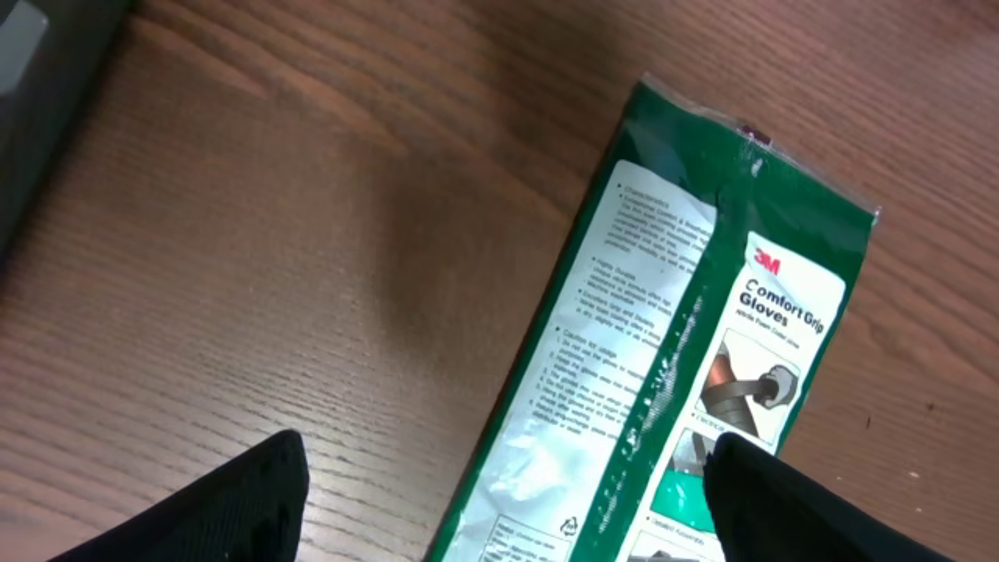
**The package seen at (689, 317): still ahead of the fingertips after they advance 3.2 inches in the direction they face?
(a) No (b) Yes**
(b)

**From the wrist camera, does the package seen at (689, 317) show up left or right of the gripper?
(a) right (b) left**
(a)

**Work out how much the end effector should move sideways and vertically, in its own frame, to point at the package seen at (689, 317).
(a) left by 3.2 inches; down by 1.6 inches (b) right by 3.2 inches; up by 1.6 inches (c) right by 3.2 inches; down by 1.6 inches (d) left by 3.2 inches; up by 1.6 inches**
(c)

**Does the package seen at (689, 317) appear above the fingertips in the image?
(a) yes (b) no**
(a)

